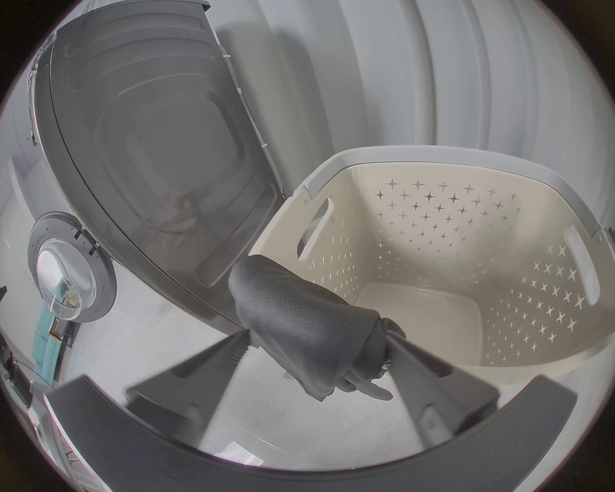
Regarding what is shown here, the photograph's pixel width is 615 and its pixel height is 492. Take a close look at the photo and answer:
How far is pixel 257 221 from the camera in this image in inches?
15.00

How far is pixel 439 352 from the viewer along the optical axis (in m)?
0.268

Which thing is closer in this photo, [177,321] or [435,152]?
[435,152]

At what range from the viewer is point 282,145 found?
481 millimetres

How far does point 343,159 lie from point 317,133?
0.941ft

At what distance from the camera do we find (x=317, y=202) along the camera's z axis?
211mm

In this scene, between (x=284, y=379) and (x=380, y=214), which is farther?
(x=284, y=379)

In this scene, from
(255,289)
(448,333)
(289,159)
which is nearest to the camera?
(255,289)

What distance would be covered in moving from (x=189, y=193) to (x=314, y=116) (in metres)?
0.394

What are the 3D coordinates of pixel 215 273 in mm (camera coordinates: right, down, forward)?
(-170, 51, 278)

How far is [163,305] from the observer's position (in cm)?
64.6

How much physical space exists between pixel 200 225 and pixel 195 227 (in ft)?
0.034

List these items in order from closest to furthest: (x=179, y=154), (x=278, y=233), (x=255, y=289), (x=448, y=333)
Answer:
(x=255, y=289)
(x=278, y=233)
(x=179, y=154)
(x=448, y=333)

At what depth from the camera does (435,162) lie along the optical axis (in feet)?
0.611

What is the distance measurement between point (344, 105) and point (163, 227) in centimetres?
49.7

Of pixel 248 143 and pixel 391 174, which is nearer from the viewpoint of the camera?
pixel 391 174

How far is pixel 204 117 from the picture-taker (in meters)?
0.225

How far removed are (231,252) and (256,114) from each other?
40.6cm

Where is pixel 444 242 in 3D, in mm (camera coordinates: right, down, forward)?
(255, -6, 257)

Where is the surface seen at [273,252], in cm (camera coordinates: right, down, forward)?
(-3.1, 0.6, 14.9)

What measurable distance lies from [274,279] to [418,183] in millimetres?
252

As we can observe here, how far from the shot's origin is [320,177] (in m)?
0.213

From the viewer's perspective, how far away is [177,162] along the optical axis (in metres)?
0.199
